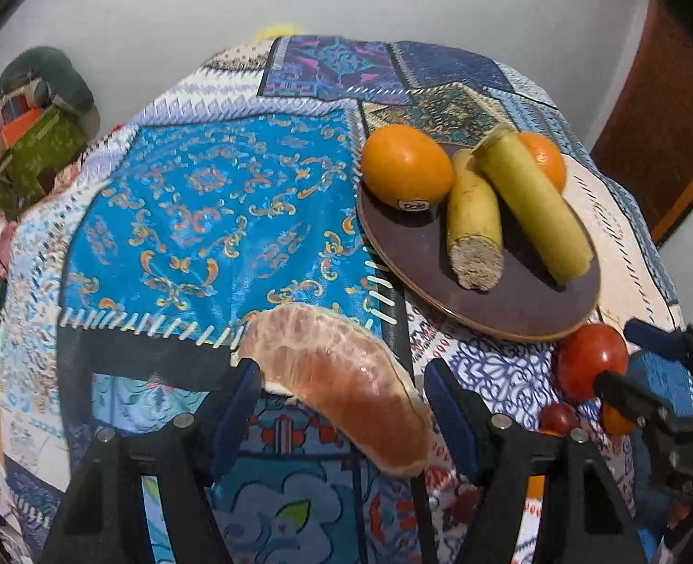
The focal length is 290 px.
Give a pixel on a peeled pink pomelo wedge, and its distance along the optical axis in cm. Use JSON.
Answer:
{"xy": [343, 385], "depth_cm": 12.0}

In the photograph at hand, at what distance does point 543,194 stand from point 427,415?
146mm

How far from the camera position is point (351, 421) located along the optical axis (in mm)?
115

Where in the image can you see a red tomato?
[591,359]

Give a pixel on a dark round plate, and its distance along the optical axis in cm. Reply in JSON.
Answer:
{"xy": [522, 295], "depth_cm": 16.0}

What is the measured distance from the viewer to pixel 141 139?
0.781 ft

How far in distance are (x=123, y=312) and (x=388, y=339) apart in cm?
15.6

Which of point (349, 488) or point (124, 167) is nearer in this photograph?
point (349, 488)

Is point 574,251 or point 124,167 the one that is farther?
point 124,167

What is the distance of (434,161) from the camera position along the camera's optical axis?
16.3 centimetres

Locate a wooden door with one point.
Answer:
(664,116)

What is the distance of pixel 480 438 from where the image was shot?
0.211 feet

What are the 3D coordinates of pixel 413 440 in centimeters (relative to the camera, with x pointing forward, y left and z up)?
(11.2, -3.0, -7.0)

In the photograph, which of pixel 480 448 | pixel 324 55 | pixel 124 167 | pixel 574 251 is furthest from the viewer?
pixel 324 55

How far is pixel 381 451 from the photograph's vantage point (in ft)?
0.36

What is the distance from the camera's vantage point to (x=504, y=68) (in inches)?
15.14

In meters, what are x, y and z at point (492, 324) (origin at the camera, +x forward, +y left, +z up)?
(0.136, -0.076, -0.022)

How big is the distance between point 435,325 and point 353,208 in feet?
0.30

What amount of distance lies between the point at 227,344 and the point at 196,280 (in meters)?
0.04

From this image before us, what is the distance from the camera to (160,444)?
0.06 metres

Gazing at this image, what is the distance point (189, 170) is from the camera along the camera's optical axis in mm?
195
